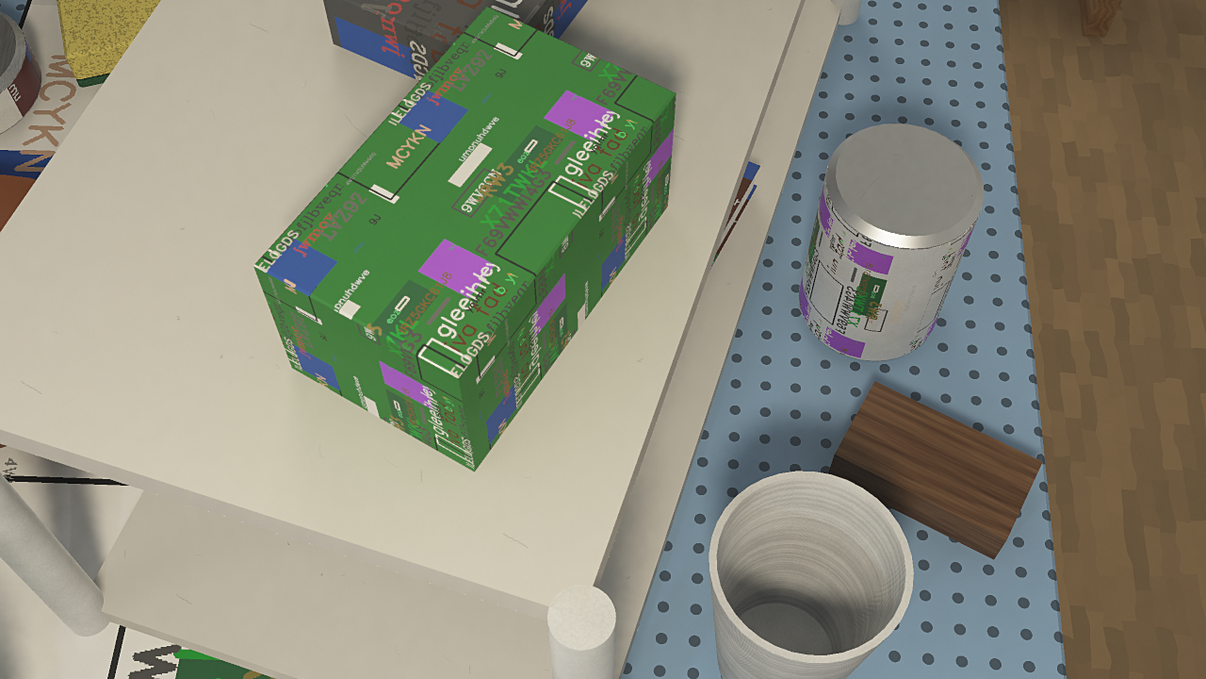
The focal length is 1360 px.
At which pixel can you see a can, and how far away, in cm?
(888, 240), 62.3 cm

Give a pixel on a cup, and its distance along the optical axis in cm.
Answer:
(806, 578), 61.7 cm

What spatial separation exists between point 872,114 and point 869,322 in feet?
0.58

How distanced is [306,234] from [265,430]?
0.245 feet

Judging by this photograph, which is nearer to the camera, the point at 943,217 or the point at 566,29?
the point at 566,29

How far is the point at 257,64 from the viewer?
53.5cm

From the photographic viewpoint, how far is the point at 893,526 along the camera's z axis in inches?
21.34

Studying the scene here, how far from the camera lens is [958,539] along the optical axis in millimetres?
660

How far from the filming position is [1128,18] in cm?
198.0

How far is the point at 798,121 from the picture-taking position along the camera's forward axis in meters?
0.78

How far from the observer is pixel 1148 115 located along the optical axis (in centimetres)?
188.5

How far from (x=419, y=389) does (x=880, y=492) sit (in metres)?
0.32

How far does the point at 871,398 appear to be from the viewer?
2.218ft

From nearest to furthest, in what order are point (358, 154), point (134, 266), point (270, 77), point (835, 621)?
point (358, 154) < point (134, 266) < point (270, 77) < point (835, 621)

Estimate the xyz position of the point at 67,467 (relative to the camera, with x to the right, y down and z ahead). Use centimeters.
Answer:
(-26.7, 6.4, 68.0)

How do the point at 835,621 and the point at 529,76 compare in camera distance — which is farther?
the point at 835,621

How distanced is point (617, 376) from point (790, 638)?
227 mm

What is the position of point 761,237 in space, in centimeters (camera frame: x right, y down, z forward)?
(8.6, -5.5, 73.7)

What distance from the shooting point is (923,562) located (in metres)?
0.66
